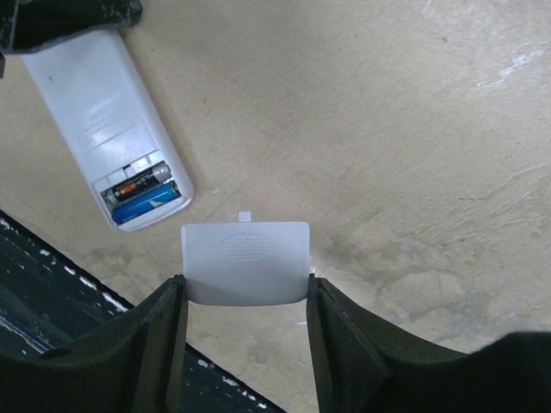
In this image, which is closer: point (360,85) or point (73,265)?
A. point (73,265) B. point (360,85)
B
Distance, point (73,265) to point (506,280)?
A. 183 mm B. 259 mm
B
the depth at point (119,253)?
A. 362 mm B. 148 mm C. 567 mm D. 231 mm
D
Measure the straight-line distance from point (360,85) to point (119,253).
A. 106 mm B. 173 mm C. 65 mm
B
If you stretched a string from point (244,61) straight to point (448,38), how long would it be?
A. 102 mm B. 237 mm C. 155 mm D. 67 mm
A
